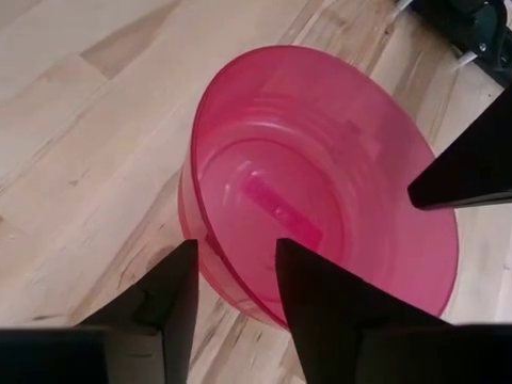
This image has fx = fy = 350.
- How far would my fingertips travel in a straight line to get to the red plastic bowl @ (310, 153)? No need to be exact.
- 8 cm
